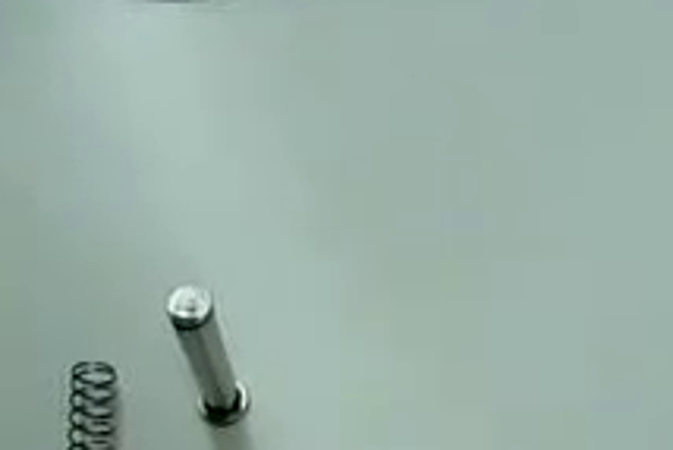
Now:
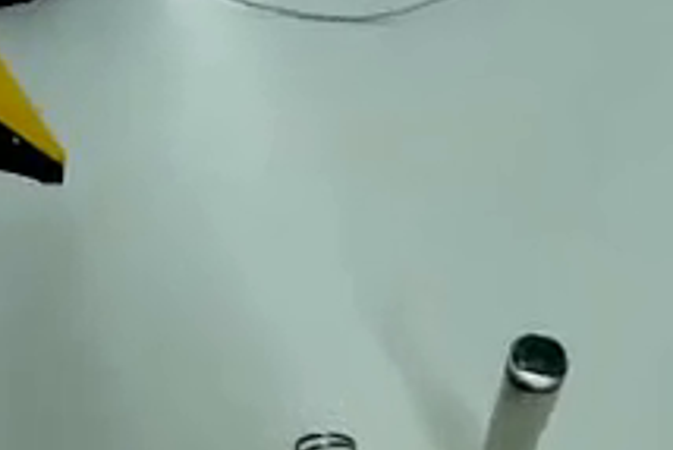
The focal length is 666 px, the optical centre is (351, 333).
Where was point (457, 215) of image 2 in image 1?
[241, 188]
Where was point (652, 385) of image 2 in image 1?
[386, 334]
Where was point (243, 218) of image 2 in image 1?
[69, 200]
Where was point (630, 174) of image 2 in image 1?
[409, 141]
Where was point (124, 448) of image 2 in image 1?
out of view
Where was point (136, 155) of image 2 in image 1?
out of view
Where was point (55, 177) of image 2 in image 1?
out of view
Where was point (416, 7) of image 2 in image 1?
out of view
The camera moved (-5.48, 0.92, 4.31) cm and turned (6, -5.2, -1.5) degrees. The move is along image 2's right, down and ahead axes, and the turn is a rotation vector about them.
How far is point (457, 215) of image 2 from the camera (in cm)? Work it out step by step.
Same point in image 1: (241, 188)
Lens distortion: small
With the camera's turn undone = (241, 188) rotated by (-6, 5.2, 1.5) degrees = (307, 259)
Shift in x = 307 - 457 = -150 px
Pixels from centre = 307 - 351 = -44 px
Depth = (focal length * move right - pixels from centre * move ahead) / shift = (666 * (-5.48) - (-44) * 4.31) / (-150) = (-3649.68 - (-189.64)) / (-150) = -3460.04 / (-150) = 23.1 cm
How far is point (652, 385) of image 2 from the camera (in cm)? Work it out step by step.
Same point in image 1: (386, 334)
Lens distortion: too large to triangulate
Estimated depth ≈ 17.8 cm
